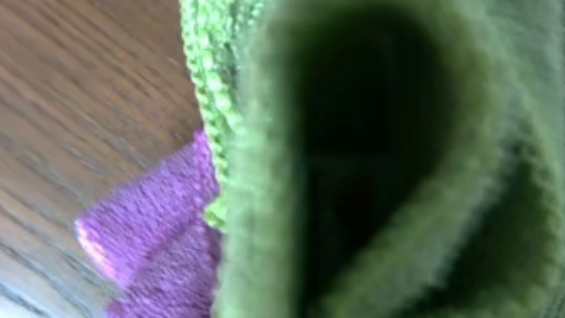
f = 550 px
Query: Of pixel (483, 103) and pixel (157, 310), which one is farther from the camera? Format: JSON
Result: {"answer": "pixel (157, 310)"}
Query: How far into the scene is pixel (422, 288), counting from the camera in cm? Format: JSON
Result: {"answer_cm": 8.8}
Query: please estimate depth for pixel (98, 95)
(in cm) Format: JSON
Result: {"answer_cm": 17.9}
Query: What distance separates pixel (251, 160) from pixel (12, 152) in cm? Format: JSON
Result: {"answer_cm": 12.3}
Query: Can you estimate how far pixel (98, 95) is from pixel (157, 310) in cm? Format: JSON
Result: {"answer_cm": 7.3}
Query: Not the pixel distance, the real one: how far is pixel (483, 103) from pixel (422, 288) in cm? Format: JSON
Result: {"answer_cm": 3.3}
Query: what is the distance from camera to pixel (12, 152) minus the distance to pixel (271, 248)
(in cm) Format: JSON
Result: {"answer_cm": 10.0}
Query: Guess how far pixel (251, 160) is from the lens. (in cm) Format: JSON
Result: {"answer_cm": 8.2}
